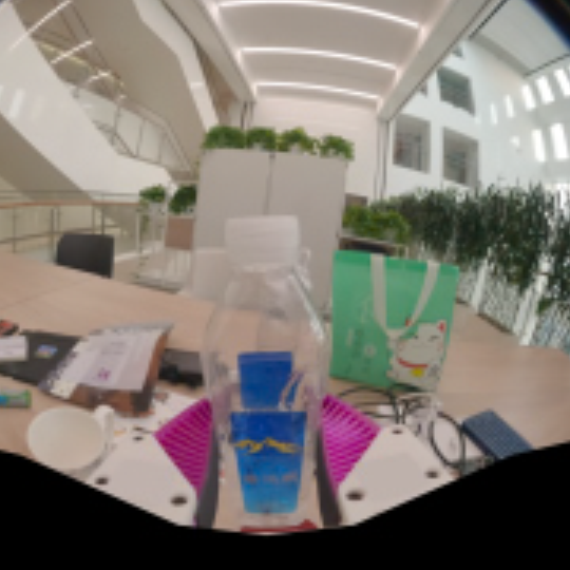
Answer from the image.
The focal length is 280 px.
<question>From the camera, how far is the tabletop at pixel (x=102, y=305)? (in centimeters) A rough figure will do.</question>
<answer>~67 centimeters</answer>
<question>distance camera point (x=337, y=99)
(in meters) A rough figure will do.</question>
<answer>~6.20 meters</answer>
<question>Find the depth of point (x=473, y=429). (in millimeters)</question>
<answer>~341 millimeters</answer>
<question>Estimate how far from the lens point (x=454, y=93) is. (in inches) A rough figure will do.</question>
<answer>~167 inches</answer>
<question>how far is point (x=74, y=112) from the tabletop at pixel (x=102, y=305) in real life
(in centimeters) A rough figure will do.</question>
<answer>~392 centimeters</answer>
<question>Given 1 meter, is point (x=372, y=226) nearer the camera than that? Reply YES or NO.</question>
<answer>NO</answer>
